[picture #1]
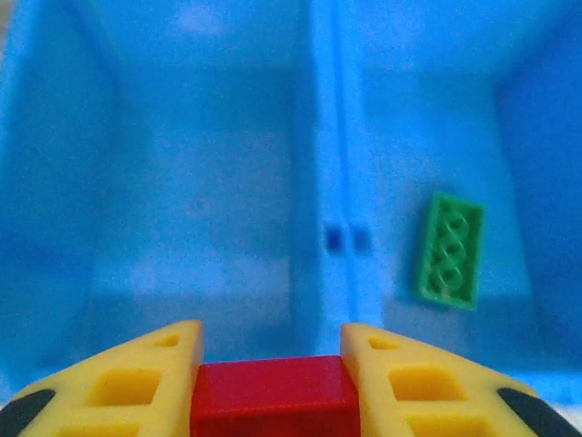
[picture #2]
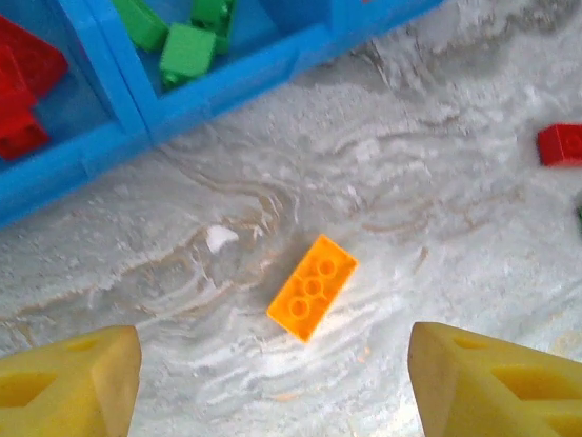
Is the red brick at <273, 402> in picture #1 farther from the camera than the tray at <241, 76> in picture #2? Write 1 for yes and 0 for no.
0

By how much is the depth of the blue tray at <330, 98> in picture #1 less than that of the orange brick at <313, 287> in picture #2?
9 cm.

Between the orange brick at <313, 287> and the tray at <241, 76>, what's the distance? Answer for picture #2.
14 cm.

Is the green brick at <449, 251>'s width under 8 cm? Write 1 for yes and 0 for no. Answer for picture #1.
1

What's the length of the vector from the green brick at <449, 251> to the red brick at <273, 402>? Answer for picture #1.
21 cm.

